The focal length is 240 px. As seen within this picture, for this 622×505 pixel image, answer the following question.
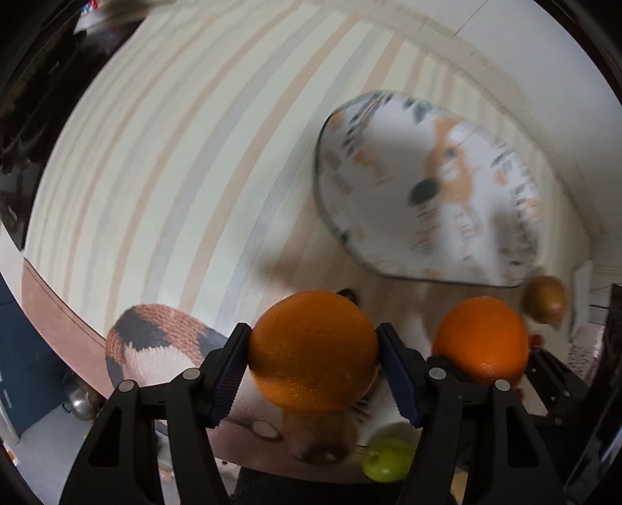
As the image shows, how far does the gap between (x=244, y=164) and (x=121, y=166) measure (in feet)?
0.45

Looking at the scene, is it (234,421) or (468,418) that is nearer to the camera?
(468,418)

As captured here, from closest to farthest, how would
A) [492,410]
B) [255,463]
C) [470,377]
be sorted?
1. [492,410]
2. [470,377]
3. [255,463]

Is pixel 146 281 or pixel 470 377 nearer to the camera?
pixel 470 377

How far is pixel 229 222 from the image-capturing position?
7.20 inches

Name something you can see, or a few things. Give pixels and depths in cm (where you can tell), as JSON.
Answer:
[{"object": "flowered oval plate", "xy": [389, 253], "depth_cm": 18.2}, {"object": "red-yellow apple", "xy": [544, 303]}, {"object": "striped cloth", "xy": [175, 155], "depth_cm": 17.4}]

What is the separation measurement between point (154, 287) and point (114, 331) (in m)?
0.08

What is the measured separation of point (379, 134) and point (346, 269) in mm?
124

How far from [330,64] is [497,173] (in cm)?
22.3

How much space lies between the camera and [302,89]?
0.18 m

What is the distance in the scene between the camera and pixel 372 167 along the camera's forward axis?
186 millimetres

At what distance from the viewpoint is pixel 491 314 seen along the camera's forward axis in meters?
0.10

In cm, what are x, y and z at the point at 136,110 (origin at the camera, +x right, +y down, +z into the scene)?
(-19.0, -16.5, 16.3)

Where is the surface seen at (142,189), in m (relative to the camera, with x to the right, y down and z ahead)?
(-0.157, -0.068, 0.171)

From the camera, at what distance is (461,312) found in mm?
110

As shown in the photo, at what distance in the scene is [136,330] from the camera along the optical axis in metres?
0.17

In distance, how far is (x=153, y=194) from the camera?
0.17m

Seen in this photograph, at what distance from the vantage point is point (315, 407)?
92 millimetres
